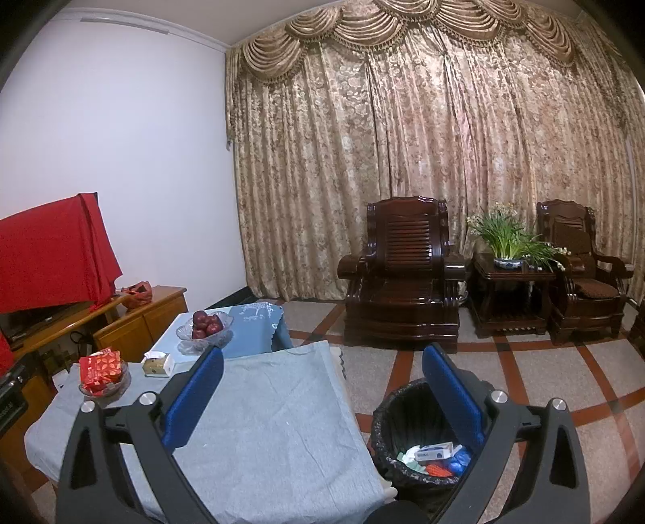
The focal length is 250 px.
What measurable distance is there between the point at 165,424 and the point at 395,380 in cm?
145.3

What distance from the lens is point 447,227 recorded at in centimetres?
180.6

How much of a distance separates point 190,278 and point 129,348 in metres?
1.09

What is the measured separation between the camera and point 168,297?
5.000ft

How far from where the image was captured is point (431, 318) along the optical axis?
145.4 centimetres

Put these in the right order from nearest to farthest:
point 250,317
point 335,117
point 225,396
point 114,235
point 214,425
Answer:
point 214,425
point 225,396
point 250,317
point 114,235
point 335,117

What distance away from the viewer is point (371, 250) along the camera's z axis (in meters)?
2.07

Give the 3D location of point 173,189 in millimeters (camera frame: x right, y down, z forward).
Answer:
(-1410, -813, 1942)

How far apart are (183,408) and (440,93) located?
8.448ft

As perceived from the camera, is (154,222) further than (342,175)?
No

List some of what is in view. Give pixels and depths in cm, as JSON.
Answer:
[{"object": "plant stand", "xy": [505, 275], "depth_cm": 133.0}, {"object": "black bin", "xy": [397, 427], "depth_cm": 55.2}, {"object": "white-and-blue carton", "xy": [433, 452], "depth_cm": 50.0}]

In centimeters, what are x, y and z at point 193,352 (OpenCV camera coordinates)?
(-55.0, 33.0, 91.9)

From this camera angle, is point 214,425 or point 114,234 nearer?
point 214,425

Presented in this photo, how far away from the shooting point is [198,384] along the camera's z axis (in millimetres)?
89

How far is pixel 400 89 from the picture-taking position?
175.0cm

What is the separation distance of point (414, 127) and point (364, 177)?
2.275ft

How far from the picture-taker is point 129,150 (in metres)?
1.41

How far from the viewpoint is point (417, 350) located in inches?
61.33
